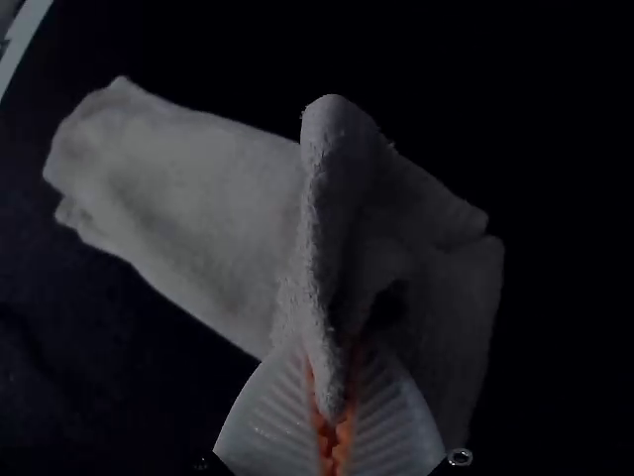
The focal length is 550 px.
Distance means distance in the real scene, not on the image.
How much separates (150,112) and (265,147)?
110mm

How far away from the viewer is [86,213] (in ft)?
1.123

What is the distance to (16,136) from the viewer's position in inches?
18.31

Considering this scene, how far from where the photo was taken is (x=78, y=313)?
33.8 cm

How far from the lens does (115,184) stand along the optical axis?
323 mm

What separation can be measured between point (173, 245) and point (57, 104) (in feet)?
0.818

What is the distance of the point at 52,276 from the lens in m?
0.366

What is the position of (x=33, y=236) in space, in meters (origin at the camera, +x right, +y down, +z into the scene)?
(-0.242, -0.010, 0.396)

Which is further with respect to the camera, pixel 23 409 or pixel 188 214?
pixel 23 409

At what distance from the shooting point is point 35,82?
1.560ft

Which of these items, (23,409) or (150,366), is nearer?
(150,366)

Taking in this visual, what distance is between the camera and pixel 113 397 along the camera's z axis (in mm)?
303

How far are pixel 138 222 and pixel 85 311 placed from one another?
8.2 centimetres

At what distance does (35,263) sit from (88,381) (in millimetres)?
128

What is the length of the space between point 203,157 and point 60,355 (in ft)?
0.593

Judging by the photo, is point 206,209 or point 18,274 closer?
point 206,209

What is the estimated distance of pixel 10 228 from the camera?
423 mm

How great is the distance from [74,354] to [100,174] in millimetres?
123

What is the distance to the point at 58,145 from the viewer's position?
1.154ft

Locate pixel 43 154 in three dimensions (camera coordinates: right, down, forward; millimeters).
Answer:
(-249, -83, 419)

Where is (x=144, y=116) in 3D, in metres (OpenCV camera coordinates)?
(-0.116, -0.085, 0.328)
